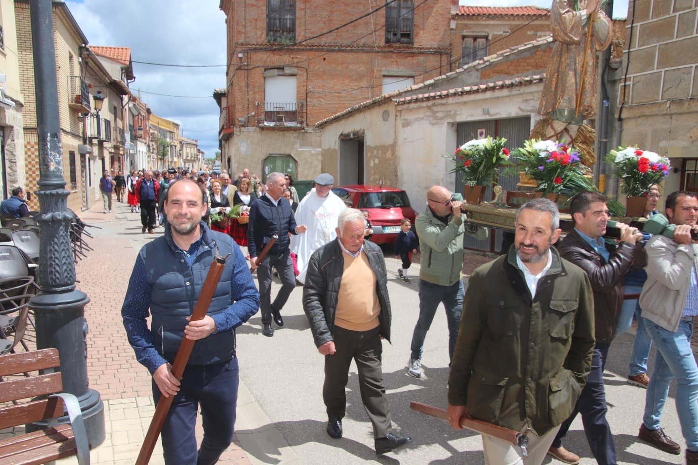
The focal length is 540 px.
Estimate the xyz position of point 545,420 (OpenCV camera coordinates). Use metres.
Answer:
(0.94, 0.90, 2.57)

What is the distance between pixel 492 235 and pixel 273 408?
848cm

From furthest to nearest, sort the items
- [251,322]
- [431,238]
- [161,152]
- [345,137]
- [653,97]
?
[161,152] > [345,137] > [653,97] > [251,322] > [431,238]

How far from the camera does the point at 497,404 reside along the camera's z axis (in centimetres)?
255

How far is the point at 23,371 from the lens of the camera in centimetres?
287

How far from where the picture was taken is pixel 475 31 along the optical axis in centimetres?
2948

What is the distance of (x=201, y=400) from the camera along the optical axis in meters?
2.84

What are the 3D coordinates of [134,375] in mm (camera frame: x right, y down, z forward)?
(-1999, 1335, 5020)

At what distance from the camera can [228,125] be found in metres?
31.1

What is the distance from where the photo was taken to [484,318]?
8.52 feet

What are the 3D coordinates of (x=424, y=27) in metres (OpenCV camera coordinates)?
(4.14, -11.25, 29.47)

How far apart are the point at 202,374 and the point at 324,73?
27924 millimetres

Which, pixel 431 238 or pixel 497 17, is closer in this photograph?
pixel 431 238

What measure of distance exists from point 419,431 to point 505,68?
1275 centimetres

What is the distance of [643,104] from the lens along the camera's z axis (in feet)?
28.2

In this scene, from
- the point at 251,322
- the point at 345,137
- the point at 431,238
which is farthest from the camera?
the point at 345,137

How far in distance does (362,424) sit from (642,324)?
2624 millimetres

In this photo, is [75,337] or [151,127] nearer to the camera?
[75,337]

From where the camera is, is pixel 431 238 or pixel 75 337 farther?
pixel 431 238

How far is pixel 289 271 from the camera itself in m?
6.68

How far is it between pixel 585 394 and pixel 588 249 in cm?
88

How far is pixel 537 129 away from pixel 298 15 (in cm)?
2435

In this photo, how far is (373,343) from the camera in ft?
12.8
